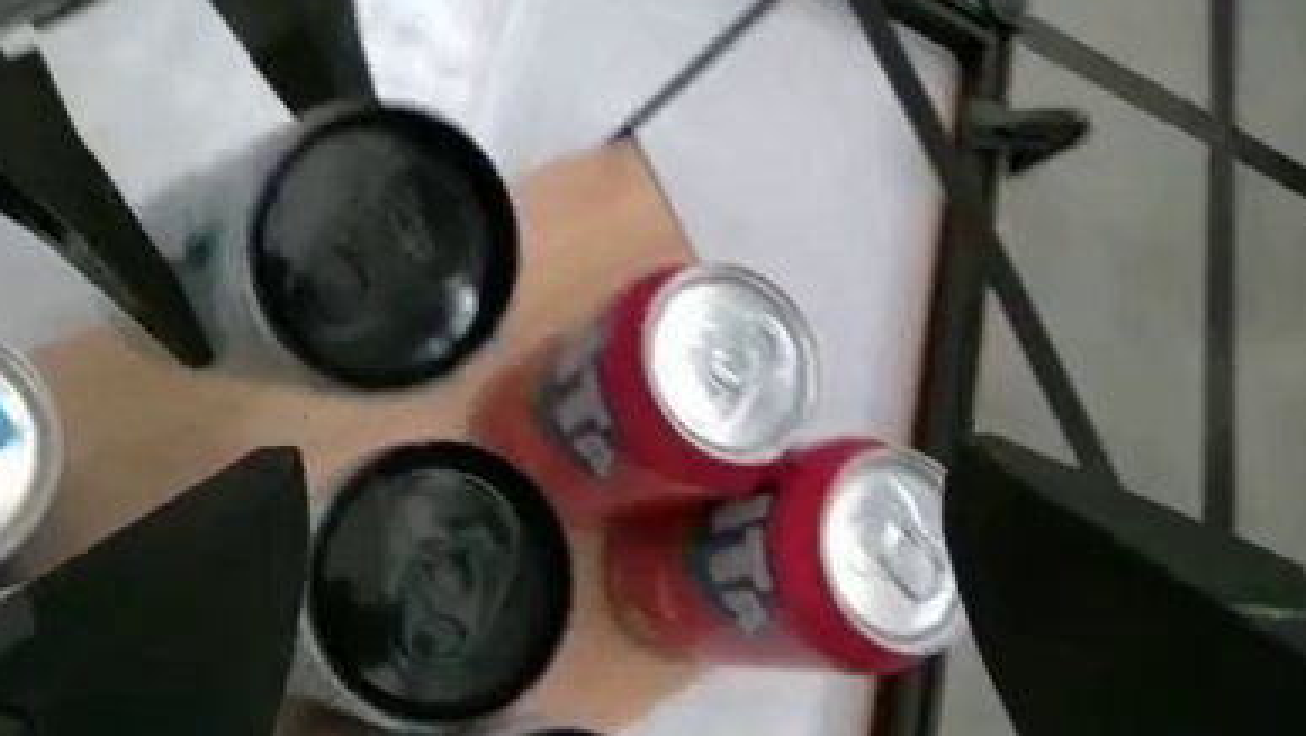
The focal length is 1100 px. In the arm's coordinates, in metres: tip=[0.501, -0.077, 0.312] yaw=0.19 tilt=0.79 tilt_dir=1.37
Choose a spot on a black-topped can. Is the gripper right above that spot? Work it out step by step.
Black-topped can: pixel (335, 238)
Where the gripper would land: (362, 617)
Offset right in the picture ~ -0.015 m
Offset up in the picture ~ 0.064 m
Picture right, in the arm's axes = (cos(yaw), sin(yaw)) = (cos(0.19), sin(0.19)) = (0.982, 0.189)
Picture up, in the arm's axes = (-sin(yaw), cos(yaw)) = (-0.189, 0.982)
Move = offset right * picture right + offset up * picture up = -0.015 * (0.982, 0.189) + 0.064 * (-0.189, 0.982) = (-0.027, 0.060) m
New position = tip + move = (0.501, -0.077) + (-0.027, 0.060) = (0.474, -0.017) m
Distance to move = sqrt((-0.027)**2 + 0.060**2) = 0.066 m
Lined up (within 0.02 m)? 0.066 >= 0.02, so no
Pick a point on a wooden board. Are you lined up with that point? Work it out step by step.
Wooden board: pixel (163, 423)
Where the gripper would land: (362, 617)
Offset right in the picture ~ -0.033 m
Offset up in the picture ~ 0.073 m
Picture right, in the arm's axes = (cos(yaw), sin(yaw)) = (cos(0.19), sin(0.19)) = (0.982, 0.189)
Picture up, in the arm's axes = (-sin(yaw), cos(yaw)) = (-0.189, 0.982)
Move = offset right * picture right + offset up * picture up = -0.033 * (0.982, 0.189) + 0.073 * (-0.189, 0.982) = (-0.046, 0.065) m
New position = tip + move = (0.501, -0.077) + (-0.046, 0.065) = (0.455, -0.012) m
Distance to move = sqrt((-0.046)**2 + 0.065**2) = 0.080 m
Lined up (within 0.02 m)? 0.080 >= 0.02, so no
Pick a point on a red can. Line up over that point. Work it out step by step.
Red can: pixel (649, 413)
Where the gripper would land: (362, 617)
Offset right in the picture ~ 0.080 m
Offset up in the picture ~ 0.058 m
Picture right, in the arm's axes = (cos(yaw), sin(yaw)) = (cos(0.19), sin(0.19)) = (0.982, 0.189)
Picture up, in the arm's axes = (-sin(yaw), cos(yaw)) = (-0.189, 0.982)
Move = offset right * picture right + offset up * picture up = 0.080 * (0.982, 0.189) + 0.058 * (-0.189, 0.982) = (0.068, 0.072) m
New position = tip + move = (0.501, -0.077) + (0.068, 0.072) = (0.569, -0.005) m
Distance to move = sqrt(0.068**2 + 0.072**2) = 0.099 m
Lined up to begin with (within 0.02 m)? 0.099 >= 0.02, so no
